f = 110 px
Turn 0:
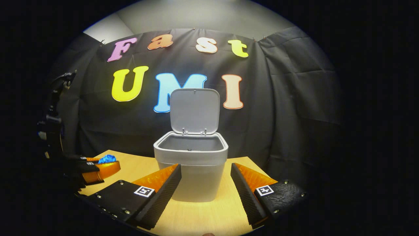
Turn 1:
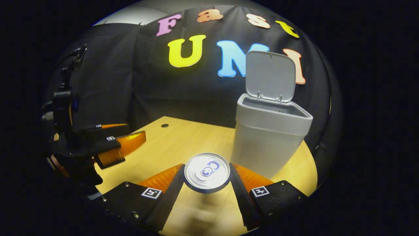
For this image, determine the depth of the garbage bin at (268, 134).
19.8 cm
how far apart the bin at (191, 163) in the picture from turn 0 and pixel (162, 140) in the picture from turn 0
14.2 cm
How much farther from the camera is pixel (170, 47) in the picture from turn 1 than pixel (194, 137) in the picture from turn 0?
10.2 cm
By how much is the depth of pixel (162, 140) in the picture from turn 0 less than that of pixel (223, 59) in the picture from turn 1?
20.8 cm
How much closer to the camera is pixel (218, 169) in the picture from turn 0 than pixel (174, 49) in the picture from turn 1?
27.2 cm
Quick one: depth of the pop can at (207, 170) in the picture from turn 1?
12.5 cm
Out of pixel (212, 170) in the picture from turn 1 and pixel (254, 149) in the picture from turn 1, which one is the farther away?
pixel (254, 149) in the picture from turn 1
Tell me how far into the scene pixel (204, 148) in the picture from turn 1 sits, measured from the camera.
48.5 cm
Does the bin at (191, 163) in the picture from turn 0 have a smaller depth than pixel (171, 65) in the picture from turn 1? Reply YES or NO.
YES
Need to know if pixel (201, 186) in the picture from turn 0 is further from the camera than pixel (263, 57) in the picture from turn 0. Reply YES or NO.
NO
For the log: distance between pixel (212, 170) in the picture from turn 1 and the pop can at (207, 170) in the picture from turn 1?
0.8 cm
